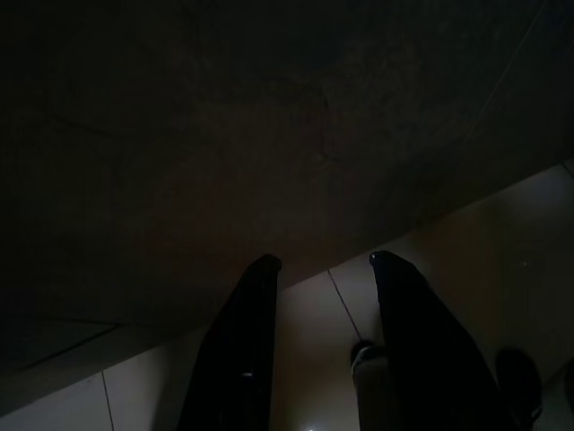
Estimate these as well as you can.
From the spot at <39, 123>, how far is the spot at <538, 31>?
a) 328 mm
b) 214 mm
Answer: a)
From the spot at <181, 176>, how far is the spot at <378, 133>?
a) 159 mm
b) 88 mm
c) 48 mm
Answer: a)
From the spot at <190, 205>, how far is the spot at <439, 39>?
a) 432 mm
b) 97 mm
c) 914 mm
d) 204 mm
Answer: d)
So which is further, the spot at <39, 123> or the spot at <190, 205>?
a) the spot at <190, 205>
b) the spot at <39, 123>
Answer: a)
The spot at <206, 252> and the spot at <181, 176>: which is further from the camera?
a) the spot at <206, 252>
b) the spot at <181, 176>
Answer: a)
